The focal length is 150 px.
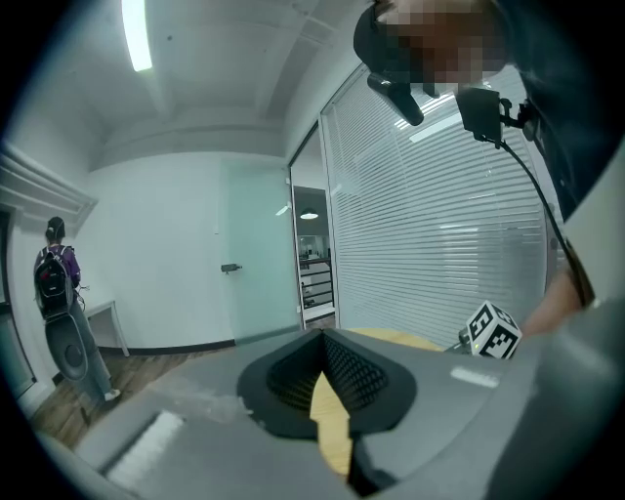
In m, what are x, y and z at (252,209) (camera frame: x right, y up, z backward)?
(-0.743, 0.508, -1.596)

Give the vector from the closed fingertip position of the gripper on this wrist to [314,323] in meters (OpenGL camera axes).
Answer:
(-0.027, -1.003, -1.954)

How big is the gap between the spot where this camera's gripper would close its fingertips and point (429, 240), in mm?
606

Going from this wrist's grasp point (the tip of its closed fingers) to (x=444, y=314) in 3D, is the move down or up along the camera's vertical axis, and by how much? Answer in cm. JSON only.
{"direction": "down", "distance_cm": 19.4}

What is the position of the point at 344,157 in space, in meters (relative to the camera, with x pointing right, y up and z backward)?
(0.186, 0.636, -0.871)

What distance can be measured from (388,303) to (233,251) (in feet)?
5.066

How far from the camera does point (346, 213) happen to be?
3.026 feet

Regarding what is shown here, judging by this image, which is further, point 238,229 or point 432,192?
point 238,229

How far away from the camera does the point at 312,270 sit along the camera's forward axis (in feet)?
7.528

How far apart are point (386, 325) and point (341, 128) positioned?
1.294 meters

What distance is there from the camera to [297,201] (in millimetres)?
2077

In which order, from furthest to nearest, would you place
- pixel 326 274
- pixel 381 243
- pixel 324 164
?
pixel 326 274 > pixel 324 164 > pixel 381 243

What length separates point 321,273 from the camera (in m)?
2.349

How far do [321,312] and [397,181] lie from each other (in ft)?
6.944

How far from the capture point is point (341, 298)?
1.034 m

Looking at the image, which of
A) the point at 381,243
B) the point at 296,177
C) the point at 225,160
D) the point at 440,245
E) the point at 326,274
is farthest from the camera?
the point at 326,274

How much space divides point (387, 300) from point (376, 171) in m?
0.681

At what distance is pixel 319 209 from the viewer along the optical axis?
230.2 centimetres

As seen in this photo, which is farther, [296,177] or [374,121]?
[296,177]

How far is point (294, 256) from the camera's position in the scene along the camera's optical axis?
1.821 meters

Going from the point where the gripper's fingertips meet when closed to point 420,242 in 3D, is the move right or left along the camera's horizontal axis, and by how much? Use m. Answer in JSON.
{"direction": "right", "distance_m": 0.428}

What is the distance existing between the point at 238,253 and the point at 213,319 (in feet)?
2.715

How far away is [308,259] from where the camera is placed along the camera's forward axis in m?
2.098

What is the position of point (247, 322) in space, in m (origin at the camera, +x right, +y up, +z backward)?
(-0.806, -0.821, -1.540)

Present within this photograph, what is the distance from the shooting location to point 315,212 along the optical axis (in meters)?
2.270

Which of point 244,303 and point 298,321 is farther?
point 298,321

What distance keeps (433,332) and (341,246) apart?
71.7 centimetres
